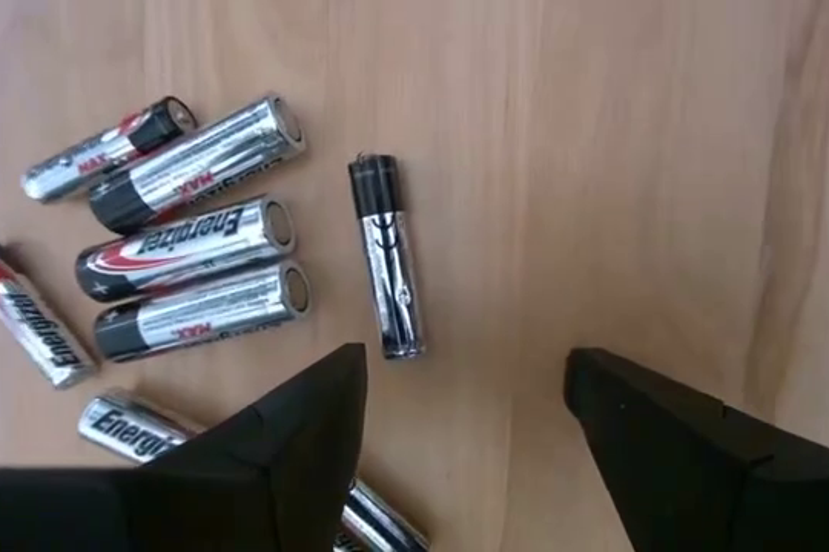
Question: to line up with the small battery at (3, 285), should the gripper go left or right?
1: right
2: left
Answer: 2

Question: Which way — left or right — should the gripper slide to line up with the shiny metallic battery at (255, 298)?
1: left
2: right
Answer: 1

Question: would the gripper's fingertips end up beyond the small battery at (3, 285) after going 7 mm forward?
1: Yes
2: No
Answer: 2

